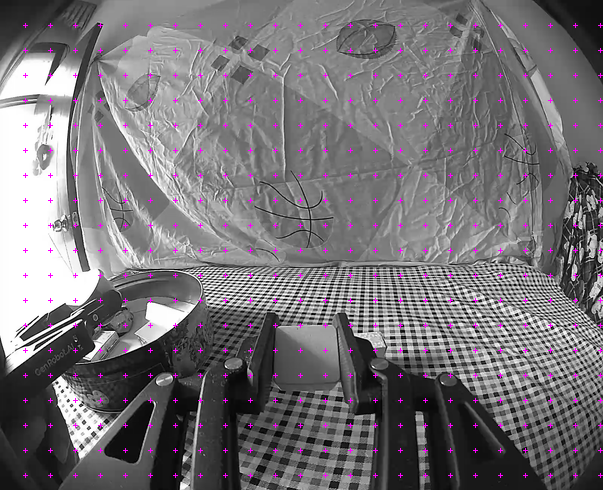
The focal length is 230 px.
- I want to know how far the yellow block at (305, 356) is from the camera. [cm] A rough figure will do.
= 9
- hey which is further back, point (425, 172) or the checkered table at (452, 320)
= point (425, 172)
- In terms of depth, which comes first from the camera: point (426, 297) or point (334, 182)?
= point (426, 297)
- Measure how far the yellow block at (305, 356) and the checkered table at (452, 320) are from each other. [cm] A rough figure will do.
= 27
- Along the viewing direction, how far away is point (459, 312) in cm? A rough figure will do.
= 28
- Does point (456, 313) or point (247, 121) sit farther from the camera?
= point (247, 121)
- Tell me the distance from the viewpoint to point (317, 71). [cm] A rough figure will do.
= 34
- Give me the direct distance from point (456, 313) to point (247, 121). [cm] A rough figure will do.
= 50
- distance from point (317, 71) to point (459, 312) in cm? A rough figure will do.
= 49
